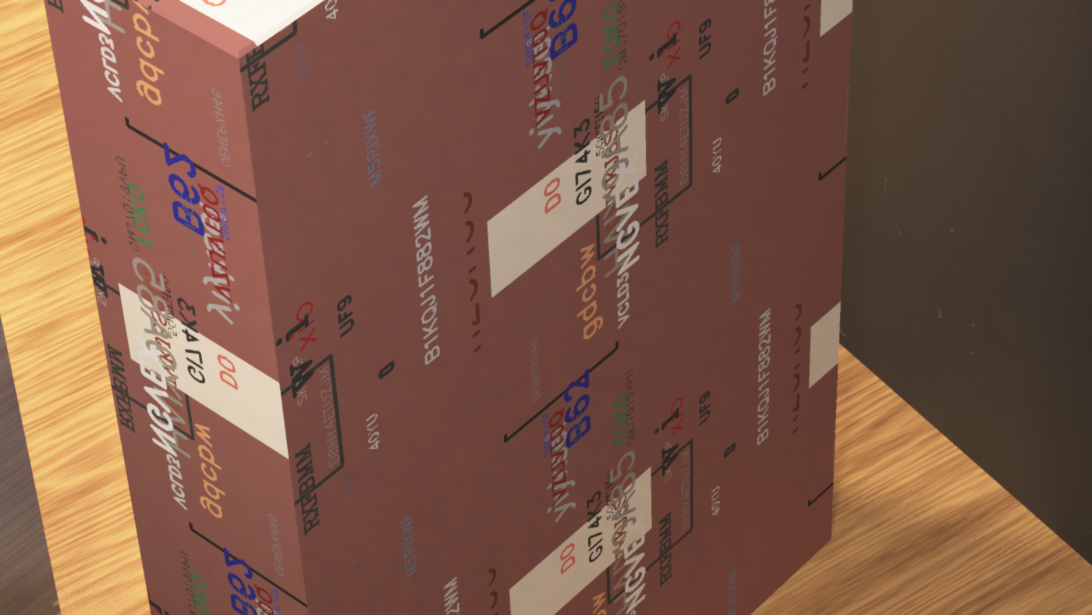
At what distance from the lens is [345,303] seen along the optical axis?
2.133 feet

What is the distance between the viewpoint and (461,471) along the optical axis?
0.715 metres

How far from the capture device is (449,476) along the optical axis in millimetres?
712

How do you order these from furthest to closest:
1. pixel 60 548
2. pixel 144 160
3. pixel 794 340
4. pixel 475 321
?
pixel 60 548
pixel 794 340
pixel 475 321
pixel 144 160

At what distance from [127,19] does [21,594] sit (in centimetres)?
25.8

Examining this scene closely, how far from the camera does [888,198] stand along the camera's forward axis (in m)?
0.884

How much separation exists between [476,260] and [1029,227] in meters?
0.204

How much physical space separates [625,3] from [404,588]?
0.140 metres

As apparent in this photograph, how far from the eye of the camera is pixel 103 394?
93.7 cm

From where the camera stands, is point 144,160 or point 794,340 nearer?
point 144,160

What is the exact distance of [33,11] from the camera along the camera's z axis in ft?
3.510

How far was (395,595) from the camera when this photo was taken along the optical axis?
0.717 metres

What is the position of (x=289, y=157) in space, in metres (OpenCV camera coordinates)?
(-0.049, -0.028, 0.614)

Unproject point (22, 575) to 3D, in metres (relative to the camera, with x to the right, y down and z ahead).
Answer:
(-0.133, 0.068, 0.822)

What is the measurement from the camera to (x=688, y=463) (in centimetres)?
79.8

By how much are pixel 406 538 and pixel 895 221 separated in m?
0.229

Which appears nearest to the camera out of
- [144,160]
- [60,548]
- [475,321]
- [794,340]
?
[144,160]

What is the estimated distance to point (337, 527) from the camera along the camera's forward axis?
0.685 m

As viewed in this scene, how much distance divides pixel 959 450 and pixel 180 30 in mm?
373

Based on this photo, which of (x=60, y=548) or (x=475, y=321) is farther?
(x=60, y=548)

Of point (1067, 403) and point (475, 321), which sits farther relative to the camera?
point (1067, 403)

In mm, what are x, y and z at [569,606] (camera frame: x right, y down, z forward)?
(6, 72, 783)

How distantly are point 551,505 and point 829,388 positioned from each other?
116 millimetres
